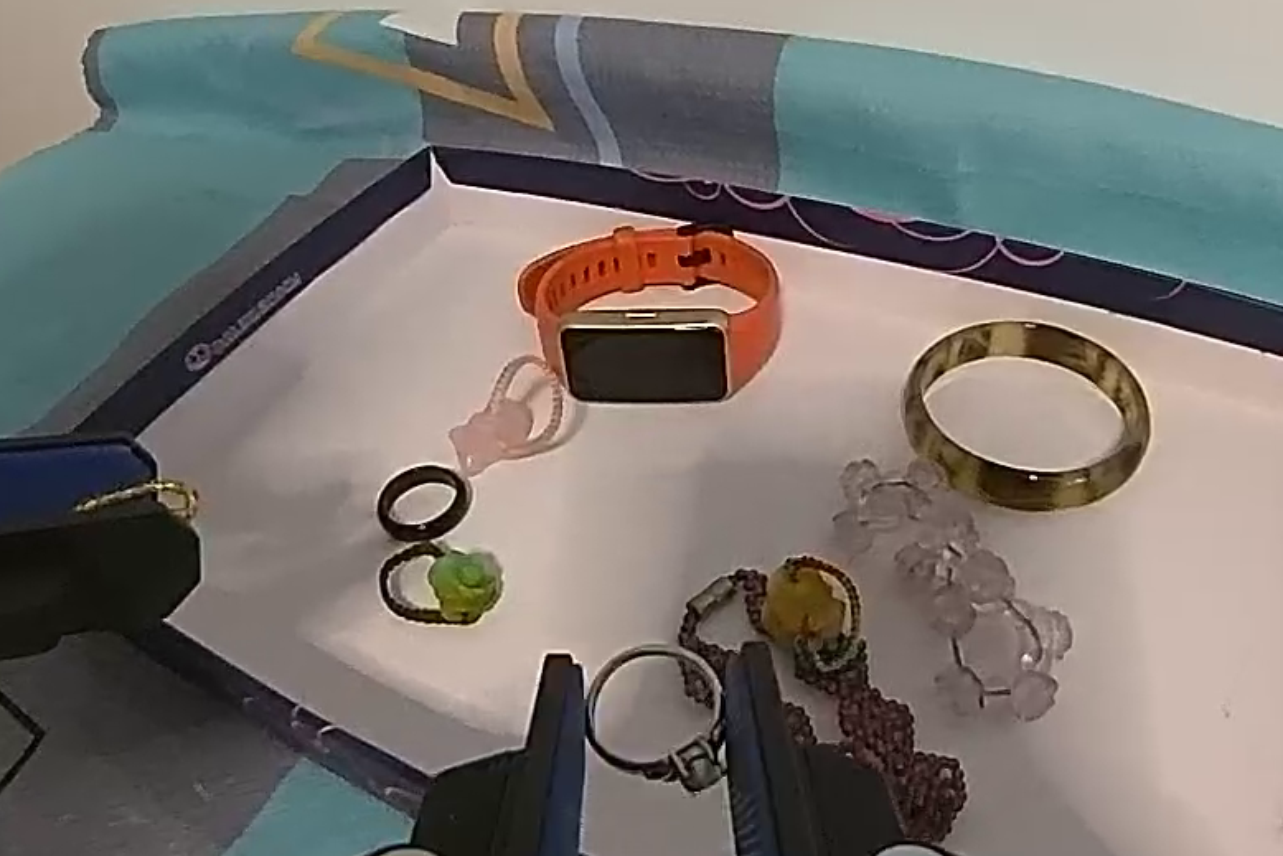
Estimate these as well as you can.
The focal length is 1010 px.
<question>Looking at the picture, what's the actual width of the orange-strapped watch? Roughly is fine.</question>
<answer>6 centimetres</answer>
